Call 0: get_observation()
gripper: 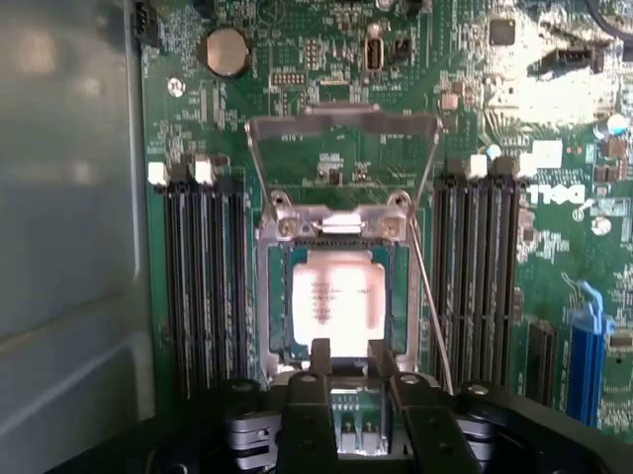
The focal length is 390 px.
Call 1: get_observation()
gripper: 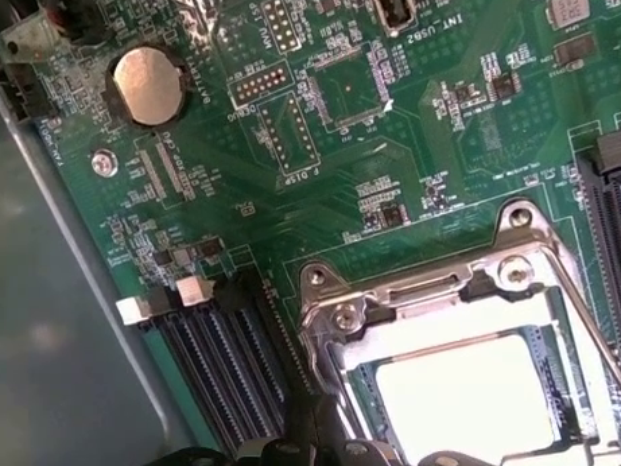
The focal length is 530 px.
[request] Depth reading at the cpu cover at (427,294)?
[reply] 14.3 cm or so.
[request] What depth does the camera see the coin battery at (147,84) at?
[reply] That's 13.8 cm.
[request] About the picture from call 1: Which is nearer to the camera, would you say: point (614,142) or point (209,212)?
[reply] The closer one is point (614,142).
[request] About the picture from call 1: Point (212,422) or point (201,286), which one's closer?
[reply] I'd say point (201,286).
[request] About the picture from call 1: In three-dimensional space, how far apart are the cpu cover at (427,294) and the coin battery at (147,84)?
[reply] approx 9.2 cm
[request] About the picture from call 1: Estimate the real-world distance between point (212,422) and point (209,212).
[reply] About 7.2 cm.
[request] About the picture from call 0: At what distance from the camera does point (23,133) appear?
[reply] Somewhere near 11.4 cm.
